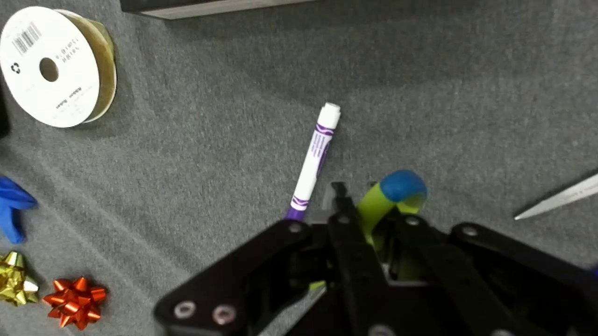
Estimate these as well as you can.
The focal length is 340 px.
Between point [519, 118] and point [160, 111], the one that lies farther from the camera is point [160, 111].
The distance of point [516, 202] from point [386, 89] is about 5.3 inches.
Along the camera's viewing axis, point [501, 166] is 10.4 inches out.
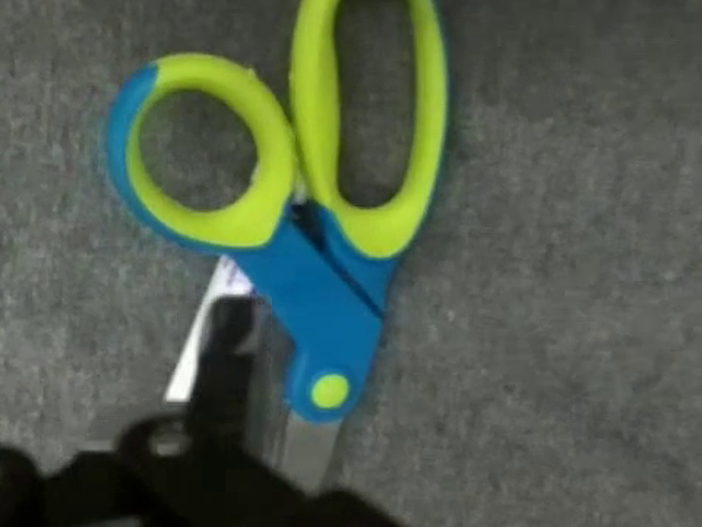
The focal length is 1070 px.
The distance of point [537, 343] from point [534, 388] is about 0.5 inches.
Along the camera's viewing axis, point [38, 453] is 12.0 inches out.
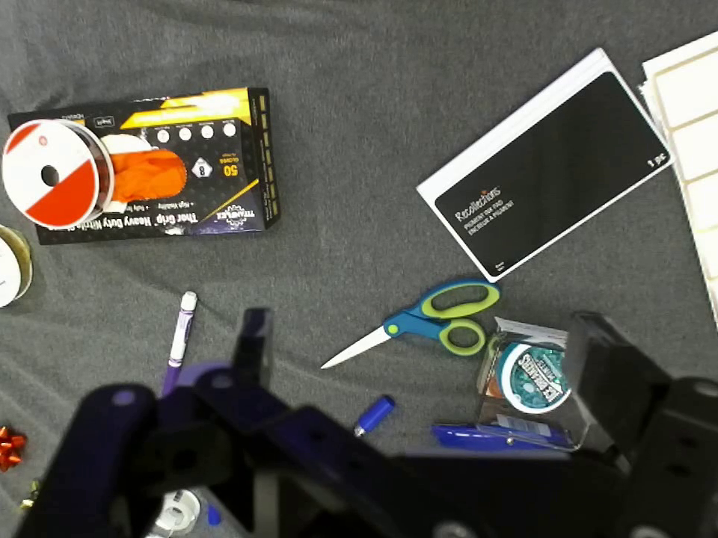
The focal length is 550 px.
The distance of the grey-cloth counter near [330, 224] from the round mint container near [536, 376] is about 10.0 inches.
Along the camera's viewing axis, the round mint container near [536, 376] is 21.6 inches out.
